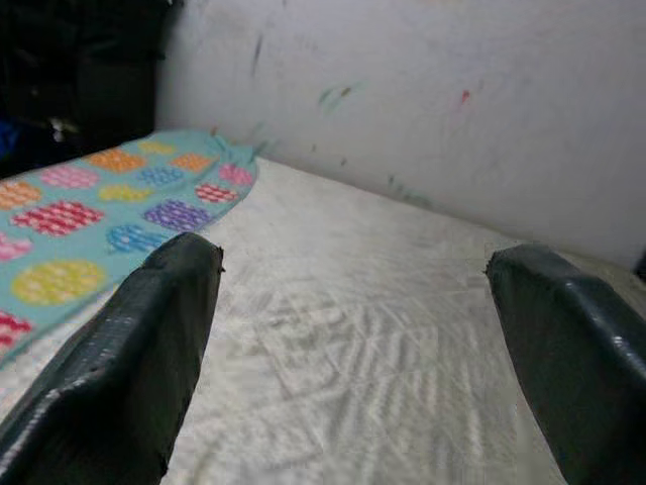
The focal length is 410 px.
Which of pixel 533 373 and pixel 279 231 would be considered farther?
pixel 279 231

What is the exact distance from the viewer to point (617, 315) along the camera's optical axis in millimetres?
66

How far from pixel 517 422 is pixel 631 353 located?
694 millimetres

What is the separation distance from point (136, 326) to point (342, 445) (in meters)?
0.546

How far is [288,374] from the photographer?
62.8cm

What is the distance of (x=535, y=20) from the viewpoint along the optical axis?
3.764ft

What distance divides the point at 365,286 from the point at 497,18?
2.905 ft

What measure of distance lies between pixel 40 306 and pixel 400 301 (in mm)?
644

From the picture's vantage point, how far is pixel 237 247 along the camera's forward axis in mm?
917

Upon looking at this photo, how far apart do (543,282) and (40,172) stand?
1209 millimetres

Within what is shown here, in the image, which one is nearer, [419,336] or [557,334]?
[557,334]

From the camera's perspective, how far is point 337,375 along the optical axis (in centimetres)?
64.7

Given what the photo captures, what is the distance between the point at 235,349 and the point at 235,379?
0.061 meters

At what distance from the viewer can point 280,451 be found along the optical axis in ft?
1.690

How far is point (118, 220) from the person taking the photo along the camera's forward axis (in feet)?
2.960

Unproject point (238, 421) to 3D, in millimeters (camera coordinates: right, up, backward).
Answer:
(-111, -238, -538)

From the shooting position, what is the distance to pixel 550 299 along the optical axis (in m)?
0.076

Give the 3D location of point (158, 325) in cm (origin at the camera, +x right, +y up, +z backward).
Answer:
(-2.6, -1.4, -6.6)

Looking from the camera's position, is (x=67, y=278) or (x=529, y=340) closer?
(x=529, y=340)

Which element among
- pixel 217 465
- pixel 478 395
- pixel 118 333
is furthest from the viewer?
pixel 478 395

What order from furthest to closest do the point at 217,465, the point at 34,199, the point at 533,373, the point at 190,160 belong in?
the point at 190,160, the point at 34,199, the point at 217,465, the point at 533,373

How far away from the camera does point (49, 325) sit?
61.1 centimetres

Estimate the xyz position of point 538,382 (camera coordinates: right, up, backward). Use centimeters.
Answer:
(4.3, -2.8, -8.2)
